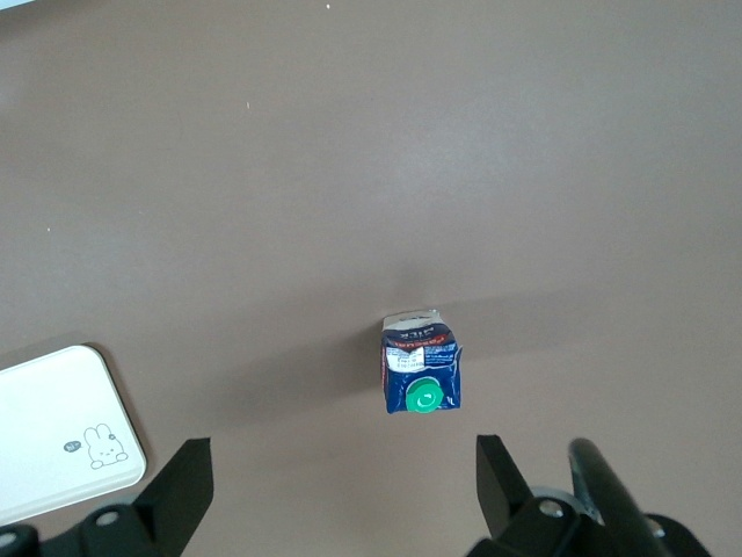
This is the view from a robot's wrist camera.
For a 0.6 inches opening, is the green cap narrow enough? Answer yes or no. Answer: no
In this picture, how far from the camera is the green cap? [inches] A rough figure will do. Answer: That's 16 inches.
